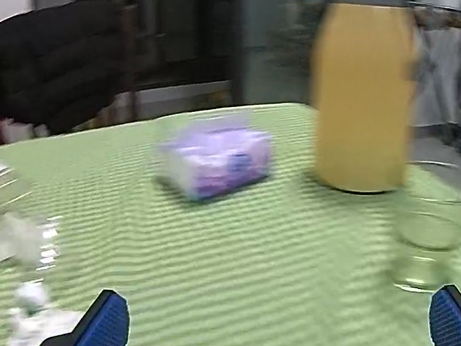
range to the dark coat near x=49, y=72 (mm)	1067
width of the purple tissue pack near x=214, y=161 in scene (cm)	14.7
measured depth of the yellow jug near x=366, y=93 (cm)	51.9
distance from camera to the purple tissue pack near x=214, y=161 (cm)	53.1
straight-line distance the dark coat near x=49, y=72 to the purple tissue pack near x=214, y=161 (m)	0.838
